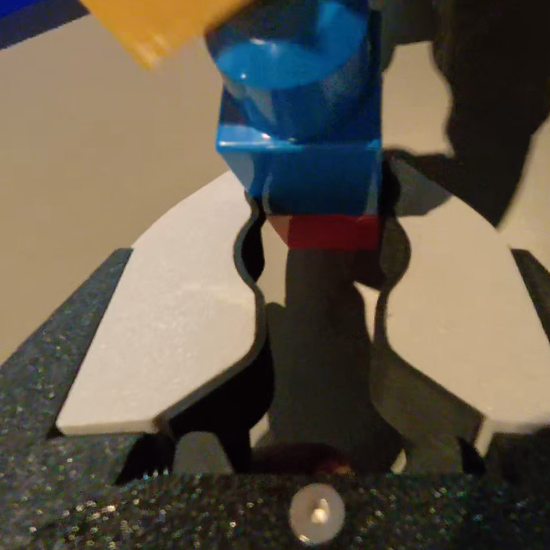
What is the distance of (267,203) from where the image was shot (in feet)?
0.36

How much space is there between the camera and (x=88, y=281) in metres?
0.09

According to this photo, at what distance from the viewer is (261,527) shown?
5.4 centimetres

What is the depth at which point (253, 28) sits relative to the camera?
0.201 feet

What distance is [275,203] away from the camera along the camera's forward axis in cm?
10.8

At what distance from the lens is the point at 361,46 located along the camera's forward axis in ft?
0.20

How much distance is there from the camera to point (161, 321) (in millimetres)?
82

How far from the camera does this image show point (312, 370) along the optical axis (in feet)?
0.51

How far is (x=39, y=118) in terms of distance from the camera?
250 millimetres
